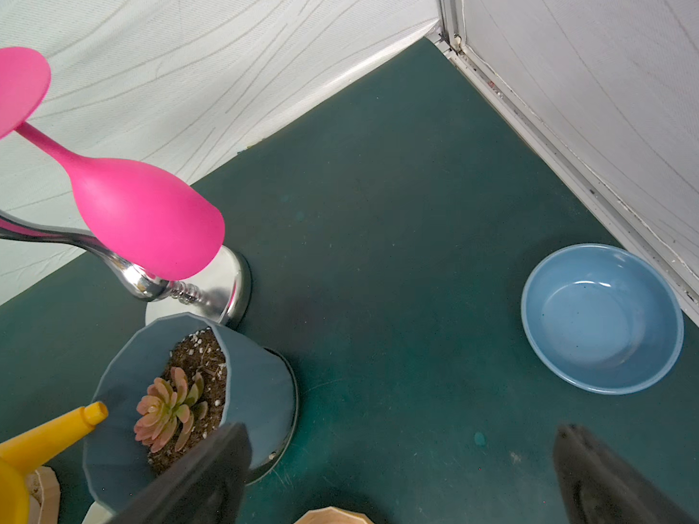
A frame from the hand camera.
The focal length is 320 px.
Q1. Which way, and how far, should the hand shift sideways to be centered on the blue bowl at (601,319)?
A1. 194 mm right.

Q2. Horizontal alignment with the pinkish succulent requires moving which way, left or right?
A2. Left.

Q3. Could you estimate how far the pinkish succulent is from the camera?
A3. Approximately 270 mm.

